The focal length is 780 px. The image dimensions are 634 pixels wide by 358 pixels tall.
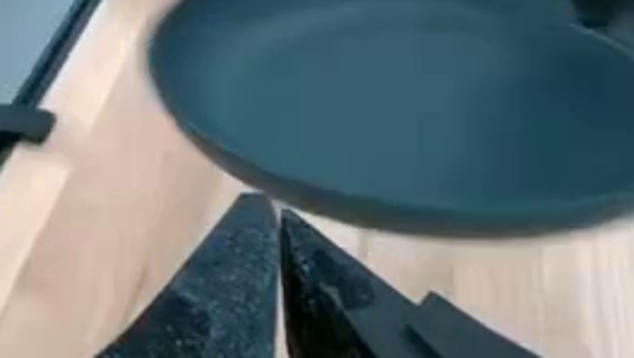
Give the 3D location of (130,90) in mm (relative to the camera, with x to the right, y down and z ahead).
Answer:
(-130, -61, 526)

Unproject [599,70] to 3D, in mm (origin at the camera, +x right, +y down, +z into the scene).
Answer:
(106, -42, 316)

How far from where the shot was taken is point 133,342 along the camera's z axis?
66mm

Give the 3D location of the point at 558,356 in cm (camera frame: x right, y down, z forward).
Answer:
(11.6, 8.6, 42.0)

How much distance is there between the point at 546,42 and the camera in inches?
13.05

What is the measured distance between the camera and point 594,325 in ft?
1.420

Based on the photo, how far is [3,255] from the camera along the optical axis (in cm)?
43.2

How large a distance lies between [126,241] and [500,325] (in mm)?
205

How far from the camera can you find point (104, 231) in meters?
0.447

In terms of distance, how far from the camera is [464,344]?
0.070 m

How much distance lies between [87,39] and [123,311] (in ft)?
0.776

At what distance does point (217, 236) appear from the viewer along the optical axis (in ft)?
0.305

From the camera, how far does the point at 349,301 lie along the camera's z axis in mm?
77

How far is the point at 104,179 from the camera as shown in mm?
473

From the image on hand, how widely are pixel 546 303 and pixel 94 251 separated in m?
0.244

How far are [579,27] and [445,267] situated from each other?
162 millimetres
